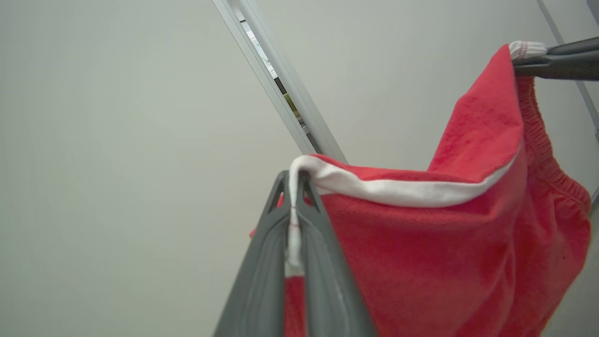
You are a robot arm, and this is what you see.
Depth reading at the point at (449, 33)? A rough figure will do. 586 mm
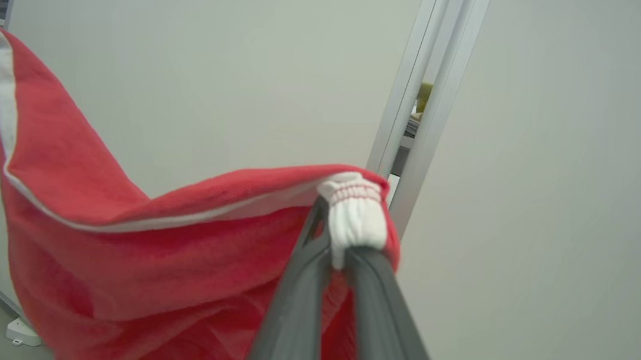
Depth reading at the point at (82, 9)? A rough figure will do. 571 mm
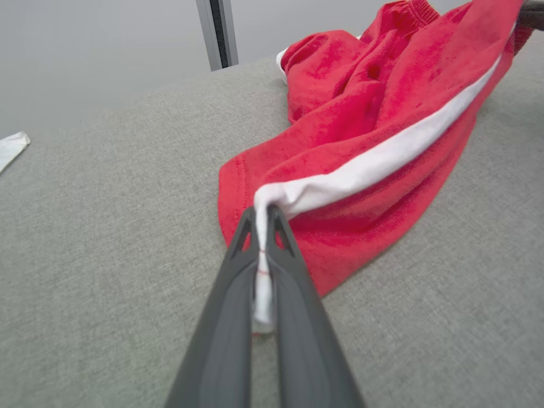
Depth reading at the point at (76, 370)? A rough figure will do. 113 mm
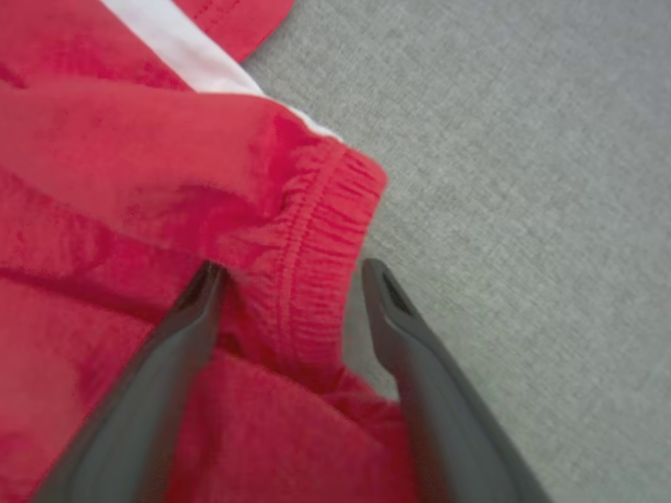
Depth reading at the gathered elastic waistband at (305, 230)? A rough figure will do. 86 mm
